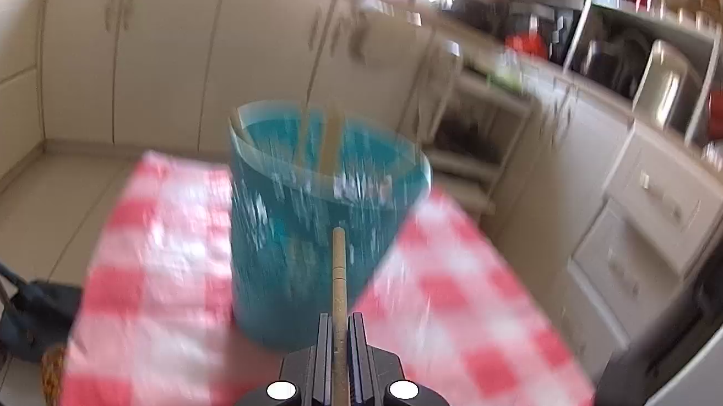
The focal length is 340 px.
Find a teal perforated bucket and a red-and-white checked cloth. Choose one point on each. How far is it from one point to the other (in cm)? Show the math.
Teal perforated bucket: at (288, 209), depth ~ 17.6 cm
Red-and-white checked cloth: at (157, 343), depth ~ 22.9 cm
Difference in the image plane ~ 14.9 cm
Depth difference = 22.9 - 17.6 = 5.3 cm
Total distance = sqrt(difference in the image plane**2 + depth difference**2) = sqrt(14.9**2 + 5.3**2) = 15.8 cm
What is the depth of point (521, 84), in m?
0.957
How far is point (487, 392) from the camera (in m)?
0.271
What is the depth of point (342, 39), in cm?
102.4
